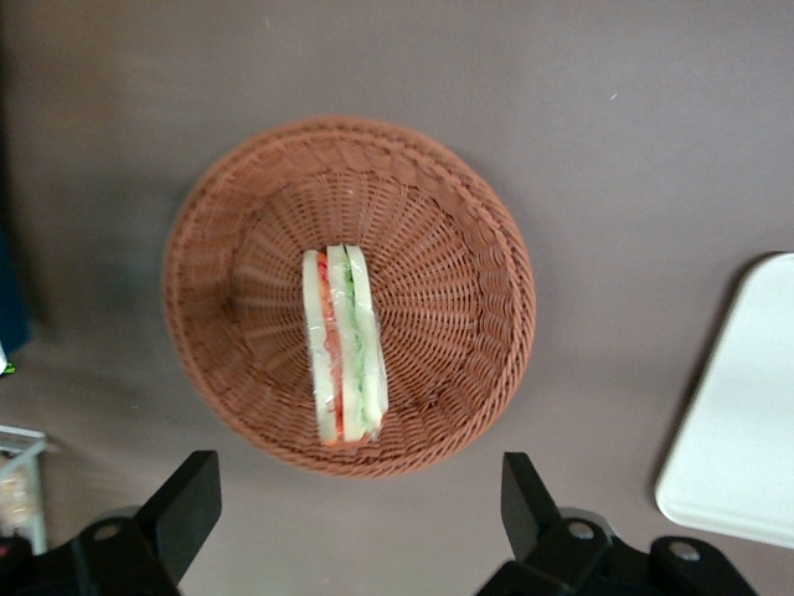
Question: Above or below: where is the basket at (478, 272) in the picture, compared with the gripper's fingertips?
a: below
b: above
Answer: b

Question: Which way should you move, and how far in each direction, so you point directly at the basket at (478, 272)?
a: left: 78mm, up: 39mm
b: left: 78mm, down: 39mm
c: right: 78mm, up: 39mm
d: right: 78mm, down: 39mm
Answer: c

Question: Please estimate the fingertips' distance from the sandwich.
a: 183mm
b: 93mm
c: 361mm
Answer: a

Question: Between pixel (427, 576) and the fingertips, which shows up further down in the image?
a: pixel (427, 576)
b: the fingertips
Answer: a

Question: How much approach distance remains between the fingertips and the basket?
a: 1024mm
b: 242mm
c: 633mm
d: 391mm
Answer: b

